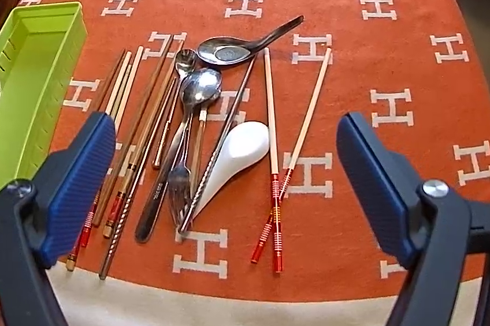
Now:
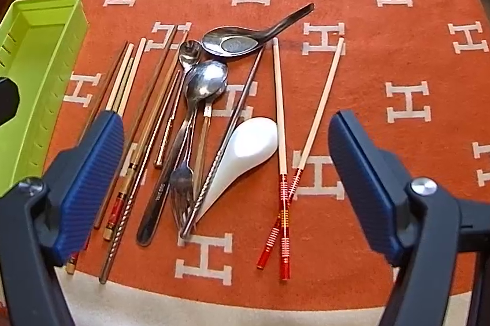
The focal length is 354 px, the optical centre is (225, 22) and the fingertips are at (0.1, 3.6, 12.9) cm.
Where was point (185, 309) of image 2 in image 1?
[182, 303]
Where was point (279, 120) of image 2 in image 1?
[270, 124]
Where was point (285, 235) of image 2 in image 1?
[277, 230]
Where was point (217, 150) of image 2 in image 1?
[212, 151]
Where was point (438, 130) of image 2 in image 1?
[421, 134]
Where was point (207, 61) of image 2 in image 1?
[201, 69]
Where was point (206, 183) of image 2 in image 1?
[202, 182]
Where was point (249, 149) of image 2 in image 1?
[242, 150]
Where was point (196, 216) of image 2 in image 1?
[193, 213]
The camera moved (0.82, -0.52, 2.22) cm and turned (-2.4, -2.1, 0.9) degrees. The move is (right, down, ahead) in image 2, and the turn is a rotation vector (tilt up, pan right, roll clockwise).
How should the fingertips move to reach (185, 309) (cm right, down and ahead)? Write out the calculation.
Same point in image 1: (182, 303)
Lens distortion: too large to triangulate
Depth ~ 20.7 cm
Right of the camera ~ -3.2 cm
Down from the camera ~ 22.4 cm
Offset = (right, down, depth) - fingertips = (-3.2, 22.4, 20.7) - (0.1, 3.6, 12.9) = (-3.3, 18.8, 7.8) cm
Is that point where the fingertips would close? no
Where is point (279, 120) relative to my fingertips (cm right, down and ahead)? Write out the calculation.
Same point in image 1: (270, 124)
Lens distortion: small
Corrected for the turn = (270, 124) rotated by (2.4, 2.1, -0.9) degrees = (284, 108)
Disparity in y = 108 - 120 = -12 px
Pixels from centre = 108 - 22 = 86 px
Depth = (focal length * move down - pixels from centre * move ahead) / disparity = (354 * (-0.52) - 86 * 2.22) / (-12) = (-184.08 - 190.92) / (-12) = -375 / (-12) = 31.2 cm
Right of the camera ~ 4.9 cm
Down from the camera ~ 9.0 cm
Offset = (right, down, depth) - fingertips = (4.9, 9.0, 31.2) - (0.1, 3.6, 12.9) = (4.8, 5.4, 18.3) cm
Is that point where the fingertips would close? no
